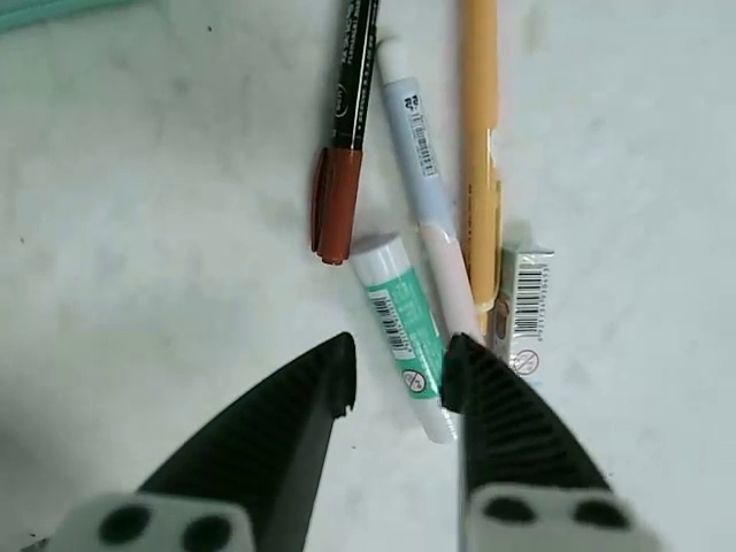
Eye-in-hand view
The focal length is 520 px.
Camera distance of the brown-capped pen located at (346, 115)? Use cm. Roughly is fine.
Somewhere near 18 centimetres.
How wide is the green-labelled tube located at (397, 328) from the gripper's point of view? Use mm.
19 millimetres, roughly.
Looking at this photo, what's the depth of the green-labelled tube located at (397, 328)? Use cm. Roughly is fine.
About 19 centimetres.
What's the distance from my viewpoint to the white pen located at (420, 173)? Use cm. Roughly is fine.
Estimated at 19 centimetres.
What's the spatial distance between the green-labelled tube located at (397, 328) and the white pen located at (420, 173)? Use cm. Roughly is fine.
roughly 6 centimetres
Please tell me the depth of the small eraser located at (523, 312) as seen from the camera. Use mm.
Roughly 195 millimetres.
